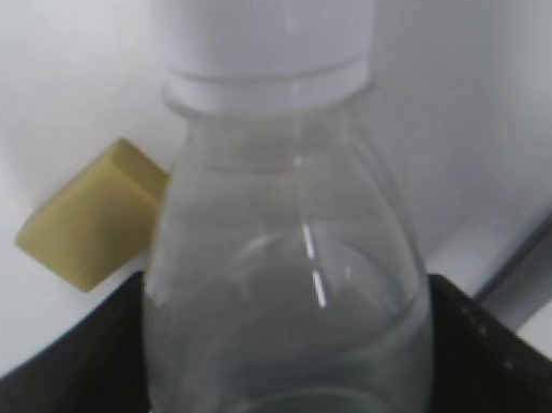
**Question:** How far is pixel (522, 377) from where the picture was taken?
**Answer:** 7.9 cm

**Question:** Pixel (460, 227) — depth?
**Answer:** 13.1 cm

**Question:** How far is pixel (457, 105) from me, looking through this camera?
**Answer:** 11.3 cm

